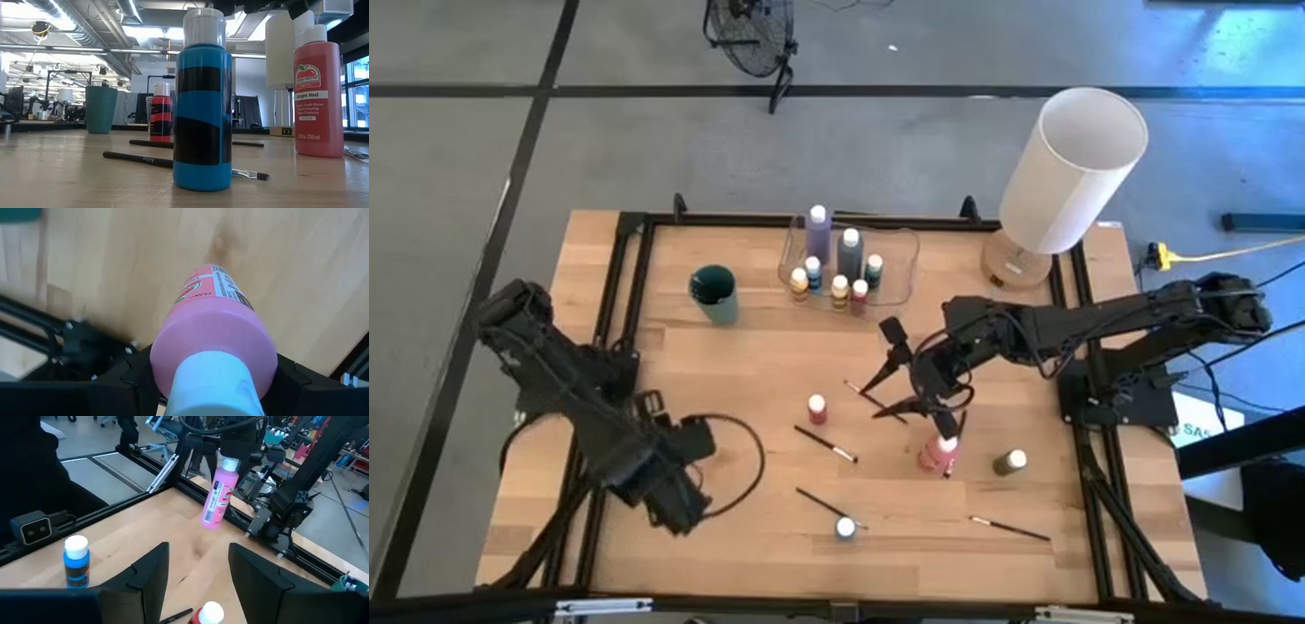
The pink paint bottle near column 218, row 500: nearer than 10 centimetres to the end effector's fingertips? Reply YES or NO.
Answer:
NO.
